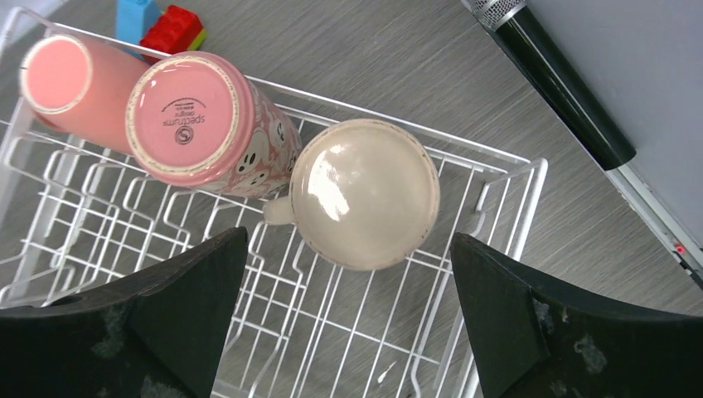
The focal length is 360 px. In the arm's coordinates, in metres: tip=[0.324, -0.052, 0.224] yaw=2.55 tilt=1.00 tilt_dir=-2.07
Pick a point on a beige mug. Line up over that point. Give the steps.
Beige mug: at (366, 191)
Going straight down, the gripper lands at: (354, 240)
Error right in the picture ~ 0.007 m
Error up in the picture ~ 0.024 m
Picture right, in the arm's axes = (cos(yaw), sin(yaw)) = (cos(2.55), sin(2.55)) = (-0.830, 0.558)
Picture up, in the arm's axes = (-sin(yaw), cos(yaw)) = (-0.558, -0.830)
Move = error right * picture right + error up * picture up = 0.007 * (-0.830, 0.558) + 0.024 * (-0.558, -0.830) = (-0.019, -0.016) m
New position = tip + move = (0.324, -0.052) + (-0.019, -0.016) = (0.305, -0.068) m
Length of the move = sqrt((-0.019)**2 + (-0.016)**2) = 0.025 m
Lined up already (within 0.02 m)? 0.025 >= 0.02, so no
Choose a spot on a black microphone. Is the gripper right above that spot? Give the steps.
Black microphone: at (556, 83)
Going straight down, the gripper lands at: (354, 240)
Error right in the picture ~ 0.177 m
Error up in the picture ~ 0.156 m
Picture right, in the arm's axes = (cos(yaw), sin(yaw)) = (cos(2.55), sin(2.55)) = (-0.830, 0.558)
Picture up, in the arm's axes = (-sin(yaw), cos(yaw)) = (-0.558, -0.830)
Move = error right * picture right + error up * picture up = 0.177 * (-0.830, 0.558) + 0.156 * (-0.558, -0.830) = (-0.234, -0.031) m
New position = tip + move = (0.324, -0.052) + (-0.234, -0.031) = (0.090, -0.083) m
Length of the move = sqrt((-0.234)**2 + (-0.031)**2) = 0.236 m
Lined up (within 0.02 m)? 0.236 >= 0.02, so no
